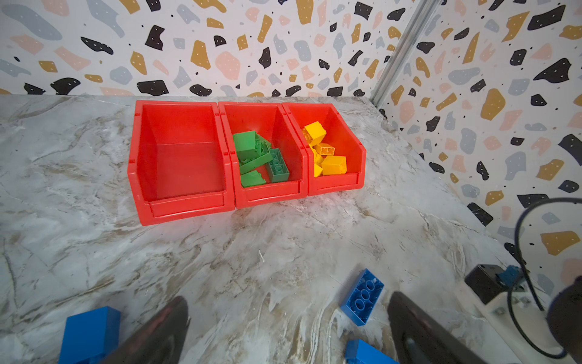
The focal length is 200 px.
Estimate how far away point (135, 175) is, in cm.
24.4
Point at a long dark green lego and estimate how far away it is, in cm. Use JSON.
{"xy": [277, 170], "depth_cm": 36.9}
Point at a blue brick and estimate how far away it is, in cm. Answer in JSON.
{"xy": [354, 349], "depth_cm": 23.6}
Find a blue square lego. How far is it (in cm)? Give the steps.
Pixel: (358, 304)
Edge pixels: (350, 318), (376, 277)
Span in the image = √((376 - 350)² + (318 - 277)²) = 49 px
Physical span ≈ 6.9 cm
Depth = focal length · physical span / span in the image = 200 · 6.9 / 49 = 28.2 cm
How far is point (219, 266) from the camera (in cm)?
27.8
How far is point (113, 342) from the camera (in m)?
0.202
